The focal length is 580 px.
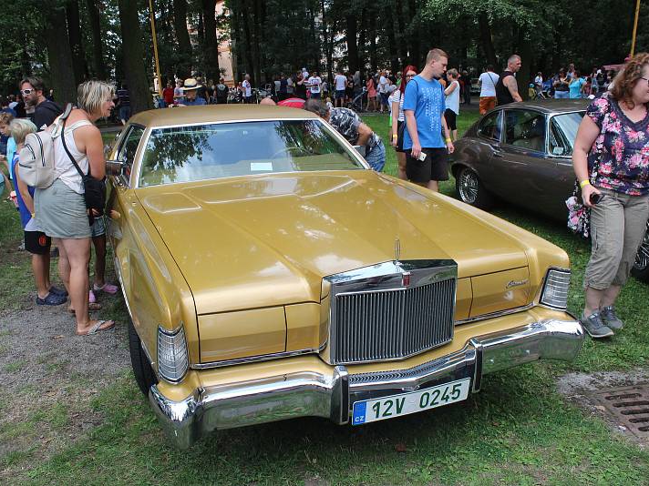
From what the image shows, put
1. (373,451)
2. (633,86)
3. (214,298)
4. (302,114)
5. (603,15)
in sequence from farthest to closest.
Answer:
(603,15), (302,114), (633,86), (373,451), (214,298)

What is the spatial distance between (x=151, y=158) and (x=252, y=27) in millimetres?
38247

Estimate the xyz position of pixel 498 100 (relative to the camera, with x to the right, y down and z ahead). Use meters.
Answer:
(2.94, -2.42, 9.91)

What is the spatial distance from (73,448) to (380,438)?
161 centimetres

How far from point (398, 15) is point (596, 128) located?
2901cm

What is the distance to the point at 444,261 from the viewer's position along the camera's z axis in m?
2.72

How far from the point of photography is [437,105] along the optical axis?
19.2 feet

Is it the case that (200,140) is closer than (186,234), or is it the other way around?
(186,234)

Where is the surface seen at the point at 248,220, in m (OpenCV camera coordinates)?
(-0.42, -0.12, 3.22)

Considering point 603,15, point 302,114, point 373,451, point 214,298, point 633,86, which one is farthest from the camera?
point 603,15

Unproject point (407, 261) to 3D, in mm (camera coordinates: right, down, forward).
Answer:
(379, 85, 2654)

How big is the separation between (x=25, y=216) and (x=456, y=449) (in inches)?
154

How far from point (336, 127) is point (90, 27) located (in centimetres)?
2871

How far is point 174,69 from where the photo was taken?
25.5 metres

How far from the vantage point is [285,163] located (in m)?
4.21

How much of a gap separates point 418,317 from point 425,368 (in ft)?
0.76

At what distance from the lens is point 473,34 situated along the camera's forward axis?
32.8 metres

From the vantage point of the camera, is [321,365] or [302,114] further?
[302,114]

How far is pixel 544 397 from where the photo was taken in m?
3.42

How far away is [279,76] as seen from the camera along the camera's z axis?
29.7 m

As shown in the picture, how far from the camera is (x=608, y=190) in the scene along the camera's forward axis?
385 cm

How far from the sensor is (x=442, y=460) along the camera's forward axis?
9.41ft

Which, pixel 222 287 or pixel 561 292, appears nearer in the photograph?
pixel 222 287
